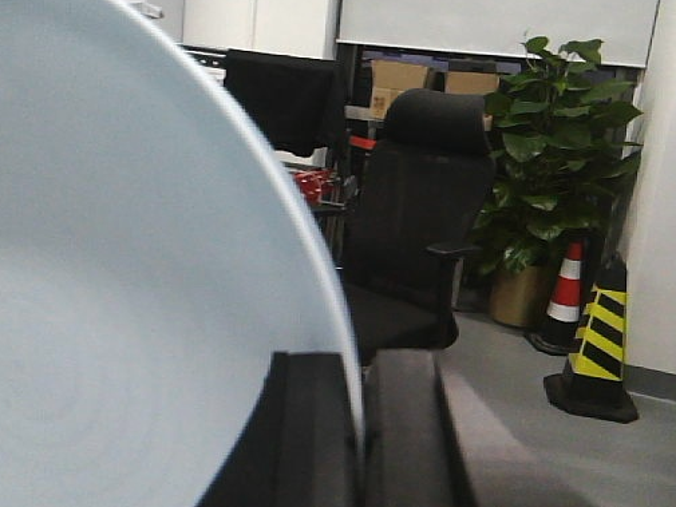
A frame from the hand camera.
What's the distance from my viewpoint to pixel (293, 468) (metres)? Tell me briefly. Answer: The depth of pixel (293, 468) is 0.083 m.
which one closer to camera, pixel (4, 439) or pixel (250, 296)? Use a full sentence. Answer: When pixel (4, 439) and pixel (250, 296) are compared by distance to the camera, the closer is pixel (250, 296).
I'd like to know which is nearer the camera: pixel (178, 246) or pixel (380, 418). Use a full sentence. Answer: Pixel (178, 246) and pixel (380, 418) differ in depth, and the closer of them is pixel (380, 418).
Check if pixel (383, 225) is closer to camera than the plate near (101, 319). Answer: nope
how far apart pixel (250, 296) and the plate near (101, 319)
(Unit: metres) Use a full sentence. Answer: Pixel (250, 296) and the plate near (101, 319) sit about 0.039 m from each other.
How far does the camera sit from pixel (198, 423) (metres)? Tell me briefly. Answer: In camera coordinates, pixel (198, 423) has a depth of 0.140 m.
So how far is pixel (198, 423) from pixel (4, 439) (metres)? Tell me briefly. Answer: Between pixel (198, 423) and pixel (4, 439), the distance is 0.049 m.
